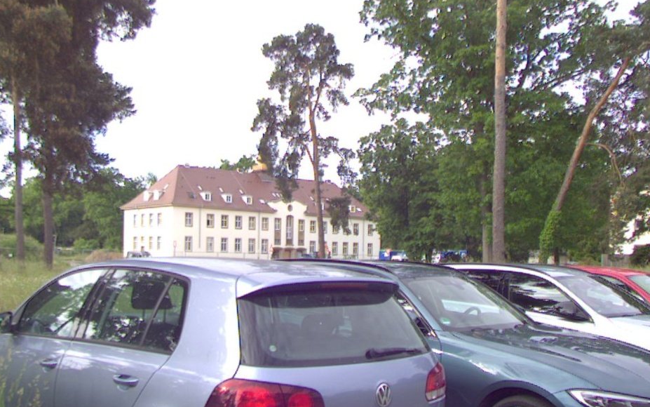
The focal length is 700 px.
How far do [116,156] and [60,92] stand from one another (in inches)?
1748

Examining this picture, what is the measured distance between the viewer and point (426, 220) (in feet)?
251

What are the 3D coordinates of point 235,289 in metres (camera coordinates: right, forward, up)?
(-0.42, 3.24, -0.39)

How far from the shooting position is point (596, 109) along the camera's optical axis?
163ft

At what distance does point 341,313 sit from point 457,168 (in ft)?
168

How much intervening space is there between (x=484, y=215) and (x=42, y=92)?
47388 millimetres

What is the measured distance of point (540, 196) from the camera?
53.0 m

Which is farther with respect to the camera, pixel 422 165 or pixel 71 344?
pixel 422 165

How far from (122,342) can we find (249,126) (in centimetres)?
5757

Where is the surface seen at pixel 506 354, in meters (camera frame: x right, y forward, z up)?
(1.25, 4.89, -1.01)

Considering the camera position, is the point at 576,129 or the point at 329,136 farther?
the point at 329,136

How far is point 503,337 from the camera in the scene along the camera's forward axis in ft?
16.5

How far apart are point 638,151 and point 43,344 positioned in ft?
167

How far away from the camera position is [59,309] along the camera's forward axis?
13.8ft

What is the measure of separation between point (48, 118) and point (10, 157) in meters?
0.75

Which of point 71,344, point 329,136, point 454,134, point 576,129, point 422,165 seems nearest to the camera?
point 71,344

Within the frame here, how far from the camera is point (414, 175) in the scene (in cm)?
8052

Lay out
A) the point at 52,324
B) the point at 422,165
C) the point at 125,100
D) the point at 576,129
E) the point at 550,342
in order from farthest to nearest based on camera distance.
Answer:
the point at 422,165 → the point at 576,129 → the point at 125,100 → the point at 550,342 → the point at 52,324

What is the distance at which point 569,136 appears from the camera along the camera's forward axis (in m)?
54.0

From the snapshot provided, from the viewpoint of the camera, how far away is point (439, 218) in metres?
80.0

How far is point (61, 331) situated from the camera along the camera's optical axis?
425cm

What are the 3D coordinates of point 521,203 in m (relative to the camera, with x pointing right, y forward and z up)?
(15.33, 56.39, -0.13)

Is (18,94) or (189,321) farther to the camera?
(18,94)
